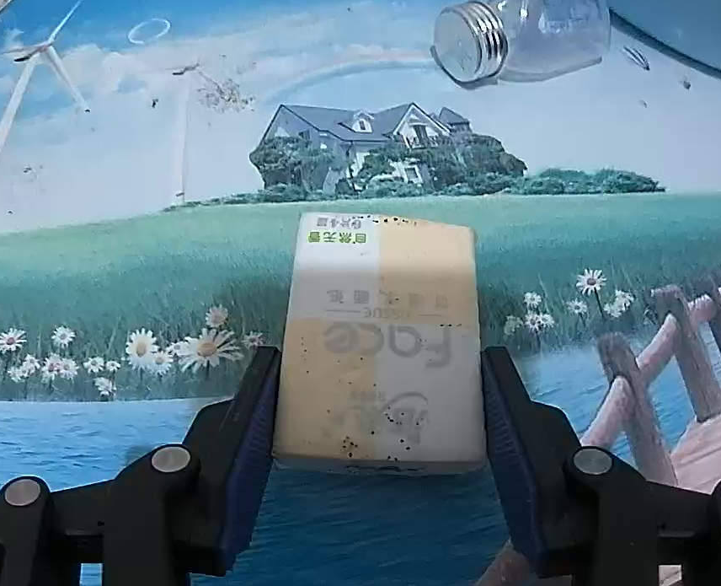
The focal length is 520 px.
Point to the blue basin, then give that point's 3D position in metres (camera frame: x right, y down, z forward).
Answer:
[703, 1], at (0.163, -0.132, 0.175)

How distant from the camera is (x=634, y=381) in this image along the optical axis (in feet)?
0.447

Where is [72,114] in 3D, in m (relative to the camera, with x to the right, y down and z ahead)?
(-0.121, -0.070, 0.182)

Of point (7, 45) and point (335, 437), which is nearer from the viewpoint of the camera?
point (335, 437)

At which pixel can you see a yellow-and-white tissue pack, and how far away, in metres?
(385, 348), 0.111 metres

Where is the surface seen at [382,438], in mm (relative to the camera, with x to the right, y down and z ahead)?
(4, 30, 103)

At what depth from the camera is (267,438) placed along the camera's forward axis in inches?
3.90

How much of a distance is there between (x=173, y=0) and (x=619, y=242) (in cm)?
23.6

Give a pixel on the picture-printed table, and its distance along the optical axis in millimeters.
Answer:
[173,136], 175 millimeters

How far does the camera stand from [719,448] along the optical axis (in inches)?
4.92

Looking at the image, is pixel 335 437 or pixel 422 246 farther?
pixel 422 246

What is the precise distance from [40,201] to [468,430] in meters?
0.161

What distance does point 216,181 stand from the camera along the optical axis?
0.166 metres

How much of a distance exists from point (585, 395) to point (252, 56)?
7.11 inches

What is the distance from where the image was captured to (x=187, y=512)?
7.1 cm

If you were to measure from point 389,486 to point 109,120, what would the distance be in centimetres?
16.7

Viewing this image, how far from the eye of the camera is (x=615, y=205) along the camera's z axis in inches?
6.57

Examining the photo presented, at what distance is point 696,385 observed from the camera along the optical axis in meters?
0.135

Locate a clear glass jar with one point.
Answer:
(522,28)

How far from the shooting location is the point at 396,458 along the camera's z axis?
0.102 metres

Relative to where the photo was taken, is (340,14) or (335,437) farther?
(340,14)
